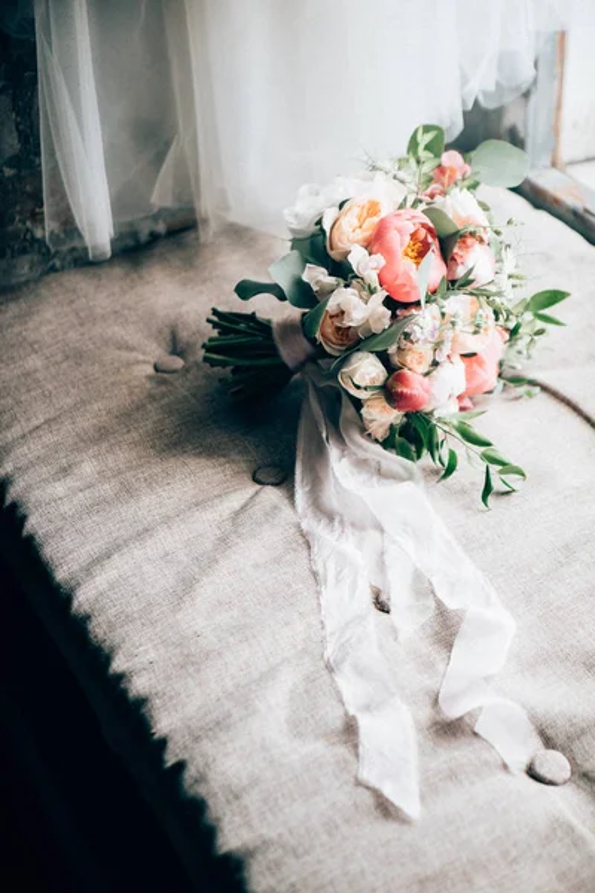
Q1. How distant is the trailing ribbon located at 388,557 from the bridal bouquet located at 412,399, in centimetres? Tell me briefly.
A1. 14.4 centimetres or so.

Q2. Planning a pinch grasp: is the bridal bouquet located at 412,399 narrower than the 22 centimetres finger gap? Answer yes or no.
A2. No

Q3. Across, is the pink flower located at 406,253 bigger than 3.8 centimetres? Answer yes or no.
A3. Yes

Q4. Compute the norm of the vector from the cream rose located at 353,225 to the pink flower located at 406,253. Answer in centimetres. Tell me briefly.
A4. Somewhere around 5.8 centimetres.

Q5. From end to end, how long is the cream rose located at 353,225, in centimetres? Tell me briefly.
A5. Probably 6.5 centimetres.

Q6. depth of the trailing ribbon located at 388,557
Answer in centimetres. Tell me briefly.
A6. Somewhere near 115.0 centimetres.

